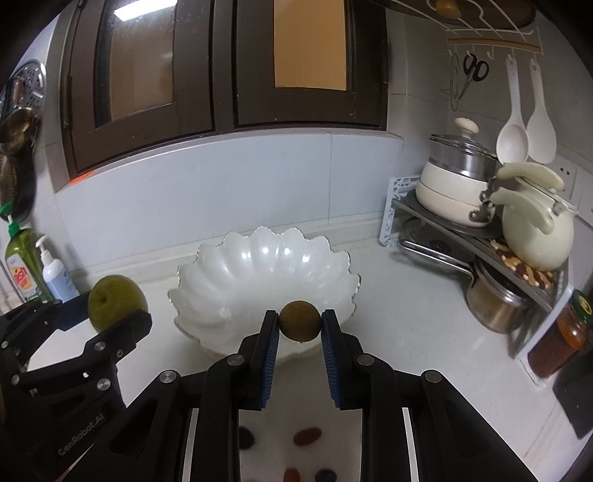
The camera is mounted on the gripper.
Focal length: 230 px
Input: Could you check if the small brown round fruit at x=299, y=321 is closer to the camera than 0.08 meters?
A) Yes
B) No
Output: B
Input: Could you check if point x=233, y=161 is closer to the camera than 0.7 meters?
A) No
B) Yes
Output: B
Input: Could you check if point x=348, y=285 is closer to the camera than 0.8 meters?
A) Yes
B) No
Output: A
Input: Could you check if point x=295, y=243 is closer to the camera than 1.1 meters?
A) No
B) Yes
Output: B
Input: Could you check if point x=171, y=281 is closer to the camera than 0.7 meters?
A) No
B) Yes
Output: B
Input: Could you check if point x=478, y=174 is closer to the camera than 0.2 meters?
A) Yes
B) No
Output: B
